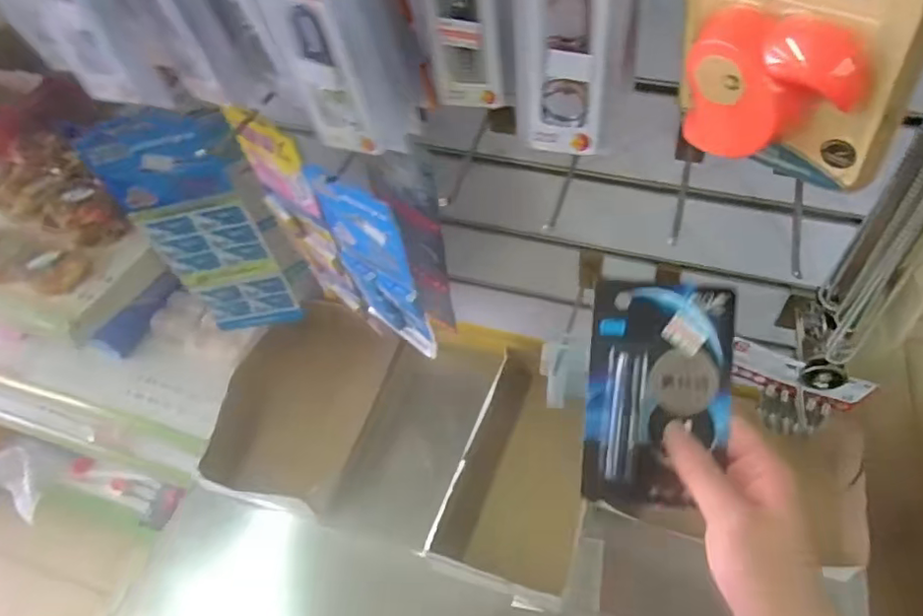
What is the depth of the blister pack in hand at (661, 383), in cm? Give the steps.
Opposite edges: (664, 283), (651, 504)
Physical span: about 13.1 cm
Span in pixels = sqrt((664 - 651)^2 + (504 - 283)^2) = 221 px
Focal length: about 580 px
Depth = focal length * physical span / span in pixels = 580 * 13.1 / 221 = 34.4 cm
